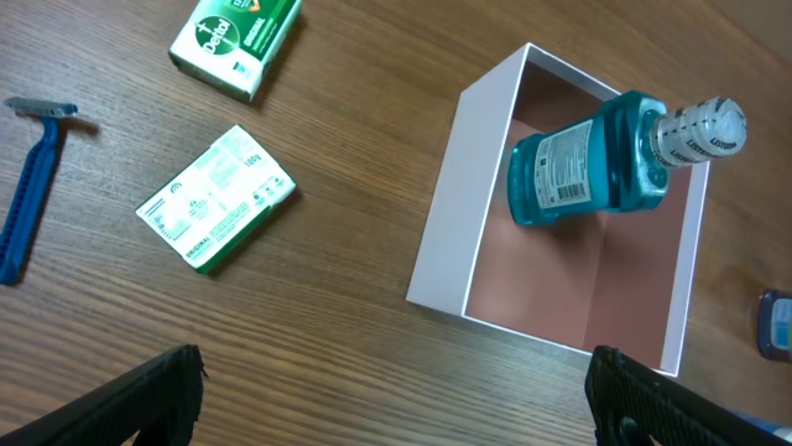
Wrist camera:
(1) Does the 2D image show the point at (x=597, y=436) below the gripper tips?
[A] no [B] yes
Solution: [B] yes
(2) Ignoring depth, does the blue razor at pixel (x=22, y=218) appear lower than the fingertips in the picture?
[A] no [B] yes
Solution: [A] no
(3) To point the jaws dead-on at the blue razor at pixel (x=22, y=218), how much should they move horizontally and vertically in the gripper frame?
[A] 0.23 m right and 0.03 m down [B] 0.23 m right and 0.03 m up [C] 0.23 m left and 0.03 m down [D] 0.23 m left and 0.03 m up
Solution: [C] 0.23 m left and 0.03 m down
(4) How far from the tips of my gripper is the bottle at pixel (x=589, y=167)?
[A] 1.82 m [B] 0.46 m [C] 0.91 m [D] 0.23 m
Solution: [D] 0.23 m
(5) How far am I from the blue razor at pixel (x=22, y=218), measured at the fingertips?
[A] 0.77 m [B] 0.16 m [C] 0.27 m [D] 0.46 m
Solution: [C] 0.27 m
